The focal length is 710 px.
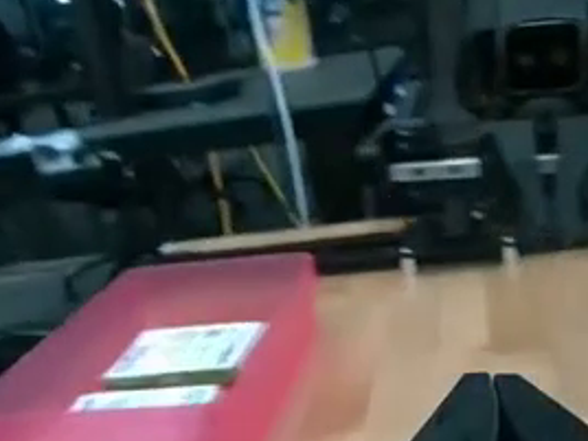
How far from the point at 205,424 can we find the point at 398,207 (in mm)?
178

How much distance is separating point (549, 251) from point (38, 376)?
497 millimetres

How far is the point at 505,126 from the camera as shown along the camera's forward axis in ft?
1.19

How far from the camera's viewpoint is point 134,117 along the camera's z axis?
46.87 inches

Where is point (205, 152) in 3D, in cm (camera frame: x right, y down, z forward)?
(-13.0, -10.1, 113.4)

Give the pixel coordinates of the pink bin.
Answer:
(154, 398)

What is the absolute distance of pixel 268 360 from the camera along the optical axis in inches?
20.35

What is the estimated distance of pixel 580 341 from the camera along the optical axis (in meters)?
0.53

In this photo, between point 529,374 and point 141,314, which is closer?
point 529,374

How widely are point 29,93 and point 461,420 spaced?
11.862 ft

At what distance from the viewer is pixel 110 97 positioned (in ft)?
3.97

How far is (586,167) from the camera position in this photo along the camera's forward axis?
0.34 metres

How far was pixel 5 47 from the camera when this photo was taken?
11.322 feet

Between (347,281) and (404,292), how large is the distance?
3.16 inches

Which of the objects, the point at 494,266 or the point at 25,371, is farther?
the point at 494,266

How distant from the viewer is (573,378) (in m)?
0.49

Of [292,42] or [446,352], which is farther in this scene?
[292,42]

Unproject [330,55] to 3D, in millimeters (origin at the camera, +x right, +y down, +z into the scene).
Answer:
(78, -326, 1460)
